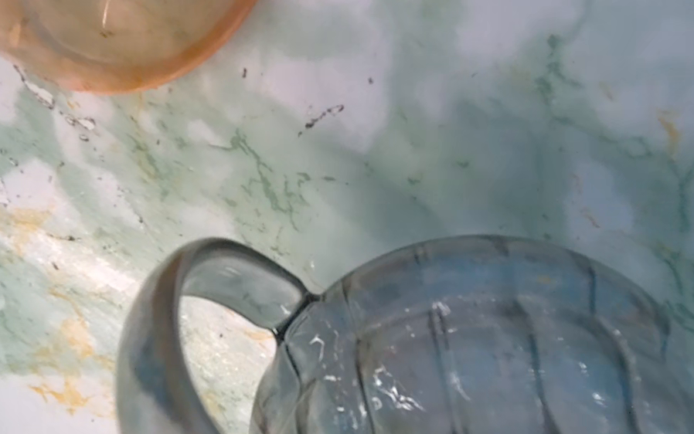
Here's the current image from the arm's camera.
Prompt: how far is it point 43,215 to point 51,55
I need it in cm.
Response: 4.7

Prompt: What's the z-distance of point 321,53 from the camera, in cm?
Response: 15.3

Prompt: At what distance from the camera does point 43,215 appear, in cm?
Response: 16.3

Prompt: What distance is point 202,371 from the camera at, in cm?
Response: 16.6

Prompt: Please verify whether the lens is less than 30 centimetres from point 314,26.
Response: Yes

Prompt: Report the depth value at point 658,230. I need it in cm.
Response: 15.4

